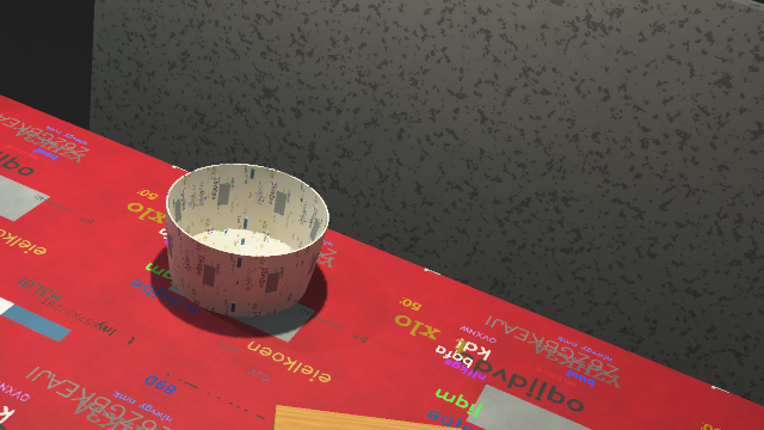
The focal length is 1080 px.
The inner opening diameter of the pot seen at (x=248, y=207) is 15 cm.
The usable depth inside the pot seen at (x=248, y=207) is 7 cm.
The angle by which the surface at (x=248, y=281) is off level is 84 deg.
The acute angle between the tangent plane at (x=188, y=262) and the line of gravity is 6 deg.
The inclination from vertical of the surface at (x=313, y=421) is 90 deg.
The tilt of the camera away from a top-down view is 57 deg.
